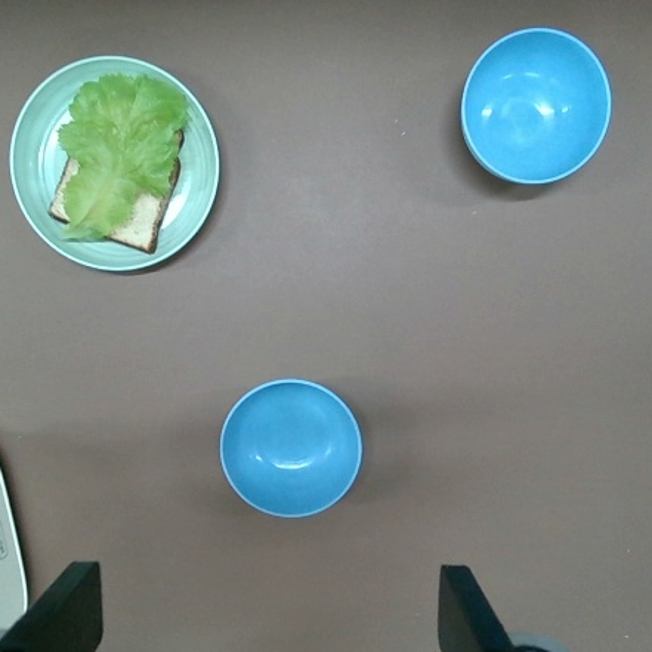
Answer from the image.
Work out the camera-relative left/right, up/down and forward/back move that takes the green bowl seen at column 36, row 155 to the spot where the blue bowl seen at column 535, row 95 is. Use cm. Round it. Positive means left and down and forward. (-48, -5, -1)
Assess: is the green bowl seen at column 36, row 155 too wide for a finger spread of 9.9 centimetres? Write 1 for yes and 0 for no. 1
